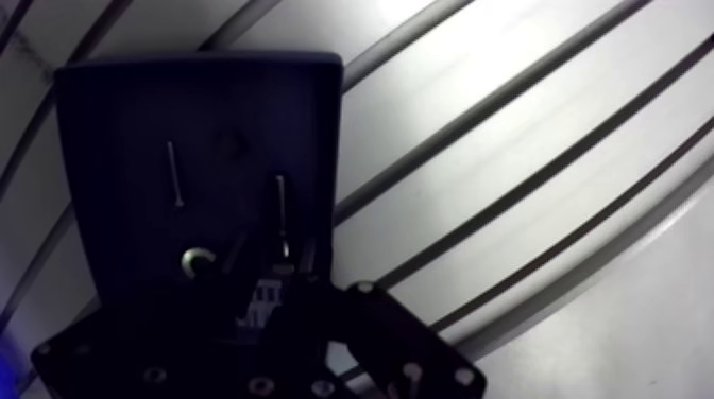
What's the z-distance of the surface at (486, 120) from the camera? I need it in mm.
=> About 183 mm.
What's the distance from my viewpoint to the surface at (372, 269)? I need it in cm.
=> About 21.8 cm.
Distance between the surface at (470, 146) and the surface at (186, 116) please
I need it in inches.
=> About 5.2 in.
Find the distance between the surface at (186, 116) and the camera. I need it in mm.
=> About 169 mm.
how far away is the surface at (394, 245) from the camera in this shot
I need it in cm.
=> About 21.3 cm.
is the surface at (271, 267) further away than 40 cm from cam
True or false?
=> False.
